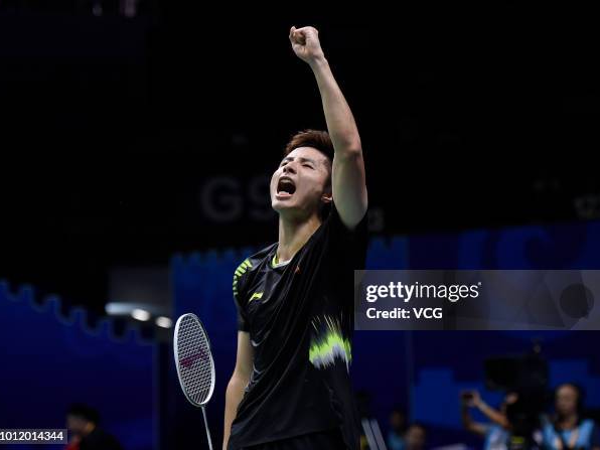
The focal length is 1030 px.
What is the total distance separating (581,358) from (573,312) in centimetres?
44

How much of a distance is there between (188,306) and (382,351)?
75.8 inches

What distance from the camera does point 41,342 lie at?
953 centimetres

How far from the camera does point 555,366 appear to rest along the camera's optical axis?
8697 mm

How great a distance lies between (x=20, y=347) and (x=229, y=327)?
75.8 inches

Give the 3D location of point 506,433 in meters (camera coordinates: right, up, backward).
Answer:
(1.43, -1.44, -7.12)

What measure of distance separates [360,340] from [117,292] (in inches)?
125

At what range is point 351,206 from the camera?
2.45 m

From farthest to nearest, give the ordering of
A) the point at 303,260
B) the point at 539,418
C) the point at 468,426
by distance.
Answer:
the point at 468,426
the point at 539,418
the point at 303,260

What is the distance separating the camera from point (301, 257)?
8.38ft

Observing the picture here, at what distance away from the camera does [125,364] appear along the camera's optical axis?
9.59 m

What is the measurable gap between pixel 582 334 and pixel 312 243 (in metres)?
6.51

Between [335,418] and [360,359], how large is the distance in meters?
7.13

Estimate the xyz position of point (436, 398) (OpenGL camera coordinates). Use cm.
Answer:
(121, -153, -908)

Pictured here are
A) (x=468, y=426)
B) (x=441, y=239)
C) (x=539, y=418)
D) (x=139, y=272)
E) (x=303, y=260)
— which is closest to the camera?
(x=303, y=260)

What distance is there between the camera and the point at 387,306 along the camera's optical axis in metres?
8.38

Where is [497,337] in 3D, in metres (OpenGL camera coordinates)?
(1.70, -0.97, -8.84)

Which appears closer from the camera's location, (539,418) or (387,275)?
(539,418)

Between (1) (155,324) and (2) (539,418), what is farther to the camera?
(1) (155,324)

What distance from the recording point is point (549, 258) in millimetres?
8713

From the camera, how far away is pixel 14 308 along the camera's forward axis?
31.2 ft

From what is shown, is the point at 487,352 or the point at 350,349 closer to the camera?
the point at 350,349

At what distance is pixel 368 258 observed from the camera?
949 centimetres
